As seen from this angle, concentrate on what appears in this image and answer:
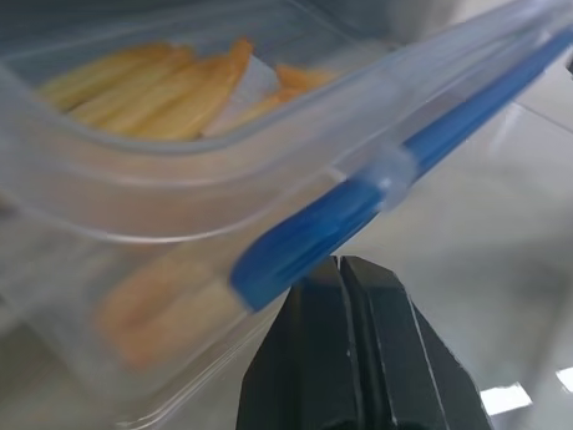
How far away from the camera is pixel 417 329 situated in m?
0.07

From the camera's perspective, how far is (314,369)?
0.06 metres

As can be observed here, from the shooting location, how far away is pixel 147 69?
17.1 centimetres

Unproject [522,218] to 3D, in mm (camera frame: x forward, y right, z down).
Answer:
(230, 113, 2)

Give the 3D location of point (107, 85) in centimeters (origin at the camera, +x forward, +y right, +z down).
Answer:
(16.7, -5.9, -4.3)

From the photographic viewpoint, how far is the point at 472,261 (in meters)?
0.21

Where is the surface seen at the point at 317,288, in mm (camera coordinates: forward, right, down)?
(75, 5, 11)

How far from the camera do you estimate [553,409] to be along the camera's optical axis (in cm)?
16.2

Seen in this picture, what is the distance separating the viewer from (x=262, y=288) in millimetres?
83

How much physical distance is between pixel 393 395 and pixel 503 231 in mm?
186

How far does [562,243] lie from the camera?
0.724ft

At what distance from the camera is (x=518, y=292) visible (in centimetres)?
19.7

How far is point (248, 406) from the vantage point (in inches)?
2.48
